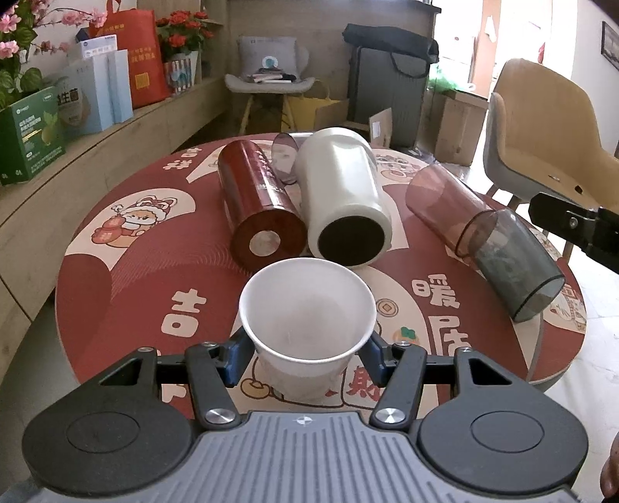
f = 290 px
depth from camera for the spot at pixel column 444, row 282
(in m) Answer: around 0.248 m
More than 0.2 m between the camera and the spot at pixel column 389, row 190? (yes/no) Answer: yes
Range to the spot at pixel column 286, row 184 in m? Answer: around 0.362 m
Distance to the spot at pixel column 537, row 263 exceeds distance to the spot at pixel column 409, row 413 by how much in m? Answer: around 0.125 m
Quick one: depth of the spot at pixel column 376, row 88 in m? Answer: around 1.418 m
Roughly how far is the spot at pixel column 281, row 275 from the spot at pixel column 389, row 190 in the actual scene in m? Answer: around 0.282 m
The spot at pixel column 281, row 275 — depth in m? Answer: around 0.153 m
